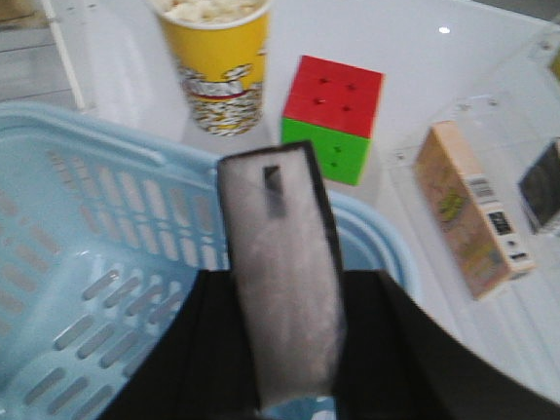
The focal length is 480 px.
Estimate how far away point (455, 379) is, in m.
0.075
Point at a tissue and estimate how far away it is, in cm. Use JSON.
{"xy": [281, 277], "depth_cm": 9.6}
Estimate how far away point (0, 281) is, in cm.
37.8
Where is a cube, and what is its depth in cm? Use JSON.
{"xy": [329, 117], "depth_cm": 45.3}
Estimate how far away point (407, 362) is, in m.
0.084
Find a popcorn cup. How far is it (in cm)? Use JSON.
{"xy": [208, 43], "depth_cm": 40.5}
